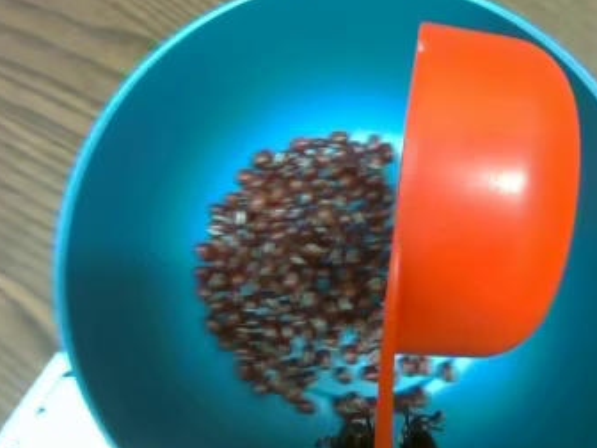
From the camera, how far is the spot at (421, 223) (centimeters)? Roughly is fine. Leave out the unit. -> 8
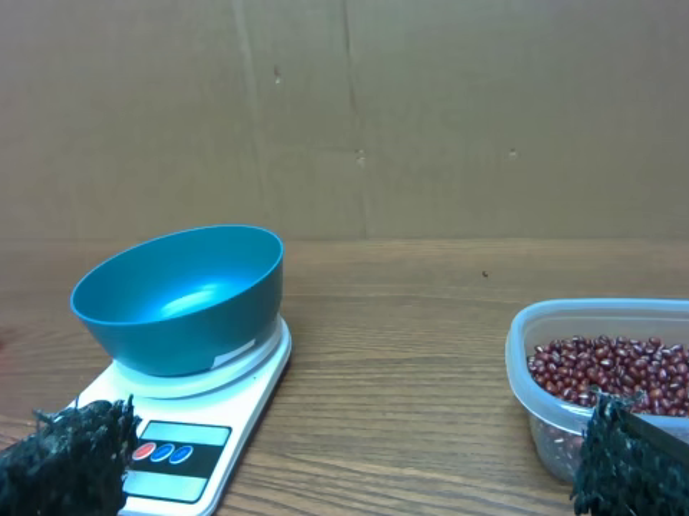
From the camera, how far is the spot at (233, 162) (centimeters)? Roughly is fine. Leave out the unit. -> 66
